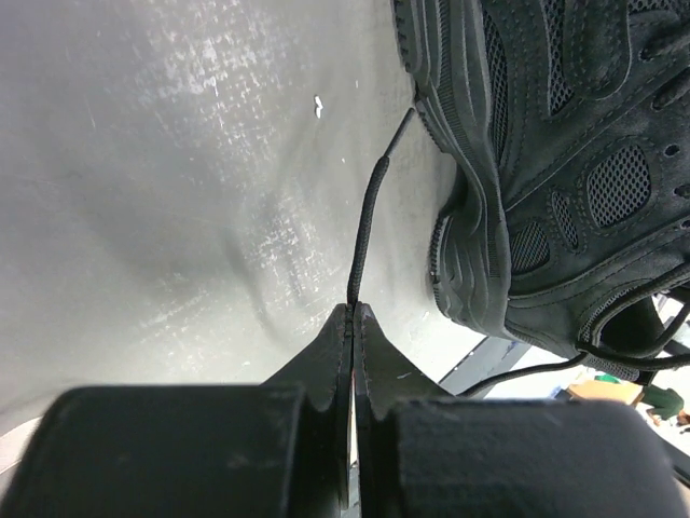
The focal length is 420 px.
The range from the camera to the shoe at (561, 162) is 13.9 centimetres.
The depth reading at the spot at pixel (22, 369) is 11.9 centimetres.
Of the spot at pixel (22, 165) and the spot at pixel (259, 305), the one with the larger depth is the spot at pixel (259, 305).
